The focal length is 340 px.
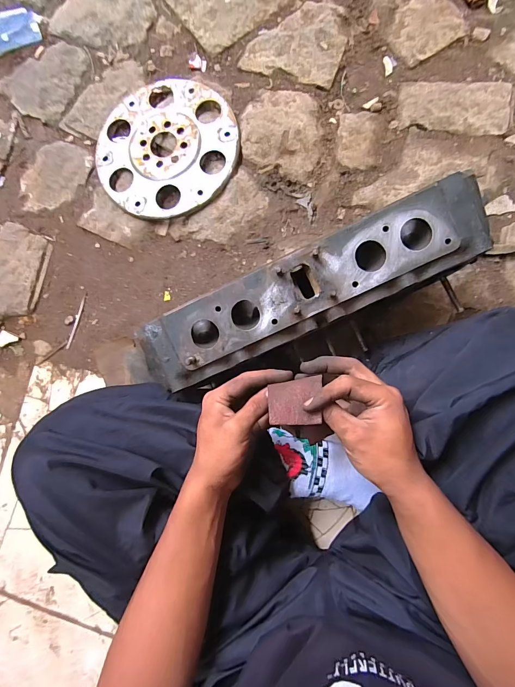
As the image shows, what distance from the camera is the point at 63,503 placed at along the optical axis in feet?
1.13

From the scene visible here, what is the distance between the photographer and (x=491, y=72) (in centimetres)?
58.0

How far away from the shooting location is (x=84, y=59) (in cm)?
65.4

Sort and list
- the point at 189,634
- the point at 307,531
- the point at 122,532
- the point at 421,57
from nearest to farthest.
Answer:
the point at 189,634 < the point at 122,532 < the point at 307,531 < the point at 421,57

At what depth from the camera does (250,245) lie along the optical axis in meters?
0.59

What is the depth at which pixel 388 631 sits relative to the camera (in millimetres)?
343

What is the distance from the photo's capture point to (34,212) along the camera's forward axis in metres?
0.64

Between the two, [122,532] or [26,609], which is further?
[26,609]

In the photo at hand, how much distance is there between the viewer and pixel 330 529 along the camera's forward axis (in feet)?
1.73

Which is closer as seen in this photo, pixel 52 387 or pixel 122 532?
pixel 122 532

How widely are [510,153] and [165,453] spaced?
2.313ft

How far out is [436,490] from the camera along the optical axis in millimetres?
316

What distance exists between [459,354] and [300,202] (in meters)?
0.37

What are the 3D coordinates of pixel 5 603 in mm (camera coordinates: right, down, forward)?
(-426, 441, 571)

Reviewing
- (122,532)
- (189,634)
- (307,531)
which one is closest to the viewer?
(189,634)

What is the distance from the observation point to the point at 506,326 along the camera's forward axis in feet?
1.11

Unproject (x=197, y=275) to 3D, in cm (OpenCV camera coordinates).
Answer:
(-10.7, -12.1, 60.3)

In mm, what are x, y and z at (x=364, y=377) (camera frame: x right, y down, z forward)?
(112, 36, 355)

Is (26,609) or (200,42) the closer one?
(26,609)

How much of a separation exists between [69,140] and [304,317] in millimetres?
605

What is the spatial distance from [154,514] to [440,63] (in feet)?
2.73

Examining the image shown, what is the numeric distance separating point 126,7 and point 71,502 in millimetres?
852

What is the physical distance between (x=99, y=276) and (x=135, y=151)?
23.4cm
